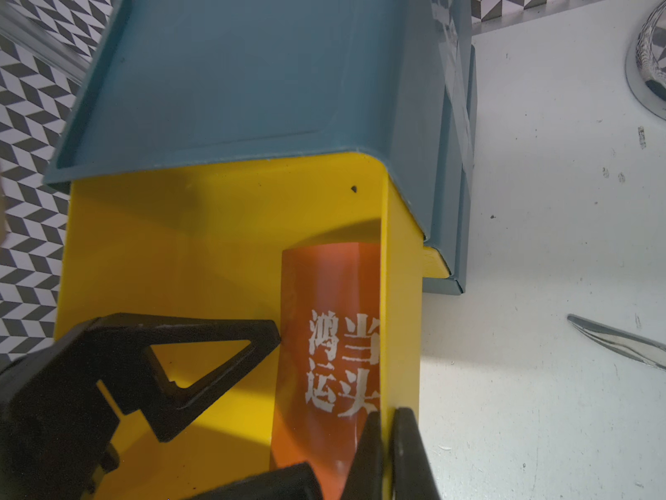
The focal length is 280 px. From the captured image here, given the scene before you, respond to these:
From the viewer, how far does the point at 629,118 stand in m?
0.241

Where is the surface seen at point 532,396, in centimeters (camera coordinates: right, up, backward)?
(17.1, -11.7, -21.9)

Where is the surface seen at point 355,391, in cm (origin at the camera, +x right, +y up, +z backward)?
(1.1, -6.1, -12.7)

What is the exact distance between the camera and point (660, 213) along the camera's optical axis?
0.210 meters

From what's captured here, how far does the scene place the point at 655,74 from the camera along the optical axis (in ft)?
0.752

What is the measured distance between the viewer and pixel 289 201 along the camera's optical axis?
0.177m

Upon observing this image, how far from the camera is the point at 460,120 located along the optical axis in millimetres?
163

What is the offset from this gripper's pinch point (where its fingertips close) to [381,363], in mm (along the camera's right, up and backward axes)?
(-2, 23, 14)

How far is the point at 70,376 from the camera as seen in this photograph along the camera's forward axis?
13.2 centimetres

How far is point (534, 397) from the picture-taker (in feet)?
0.715

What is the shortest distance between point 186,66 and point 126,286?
0.379 feet

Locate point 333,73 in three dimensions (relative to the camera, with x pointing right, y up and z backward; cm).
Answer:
(0.1, 5.3, -9.3)

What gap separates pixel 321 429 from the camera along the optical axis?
0.134 metres

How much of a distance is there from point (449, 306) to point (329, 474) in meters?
0.190

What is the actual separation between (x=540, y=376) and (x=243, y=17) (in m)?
0.305

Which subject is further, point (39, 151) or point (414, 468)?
point (39, 151)

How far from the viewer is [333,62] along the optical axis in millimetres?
94

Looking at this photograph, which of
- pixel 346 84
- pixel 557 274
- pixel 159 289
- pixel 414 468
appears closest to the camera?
pixel 414 468

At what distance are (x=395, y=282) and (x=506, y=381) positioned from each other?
22.1 centimetres

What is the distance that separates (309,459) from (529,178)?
30.0cm

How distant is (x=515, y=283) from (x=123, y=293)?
301mm

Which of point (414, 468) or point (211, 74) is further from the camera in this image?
point (211, 74)

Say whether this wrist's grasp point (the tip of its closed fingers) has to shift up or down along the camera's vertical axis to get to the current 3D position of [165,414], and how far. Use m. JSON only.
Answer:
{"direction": "down", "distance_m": 0.028}

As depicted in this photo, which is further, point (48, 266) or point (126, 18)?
point (48, 266)

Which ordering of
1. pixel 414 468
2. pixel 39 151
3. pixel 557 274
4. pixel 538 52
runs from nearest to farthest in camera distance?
pixel 414 468 < pixel 557 274 < pixel 538 52 < pixel 39 151

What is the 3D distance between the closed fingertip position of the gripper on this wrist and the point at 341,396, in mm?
41

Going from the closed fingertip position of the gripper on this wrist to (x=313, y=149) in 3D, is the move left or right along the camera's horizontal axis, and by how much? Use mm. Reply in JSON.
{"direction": "left", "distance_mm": 21}
